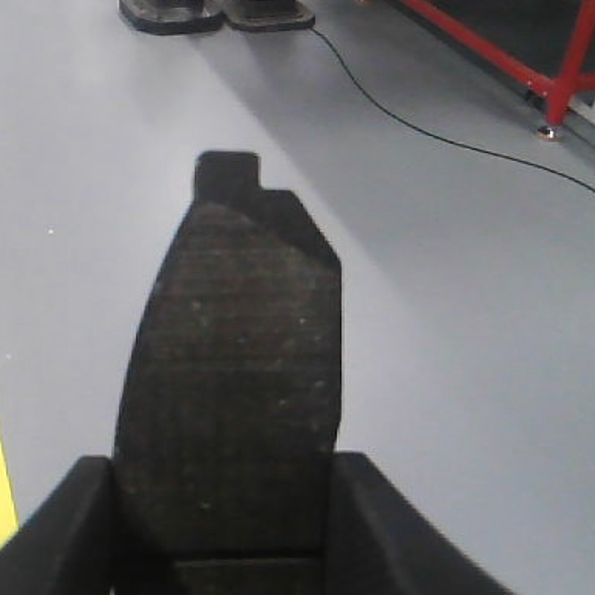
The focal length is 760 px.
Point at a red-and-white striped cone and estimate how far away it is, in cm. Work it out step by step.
Pixel: (170, 3)
Opposite edges: (119, 5), (217, 5)
Apparent size = 217 − 119 = 98 px
True size ≈ 38.4 cm
Distance = focal length × true size / apparent size = 760 × 38.4 / 98 = 297.8 cm
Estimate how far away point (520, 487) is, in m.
1.397
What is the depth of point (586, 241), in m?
2.028
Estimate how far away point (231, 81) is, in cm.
265.9
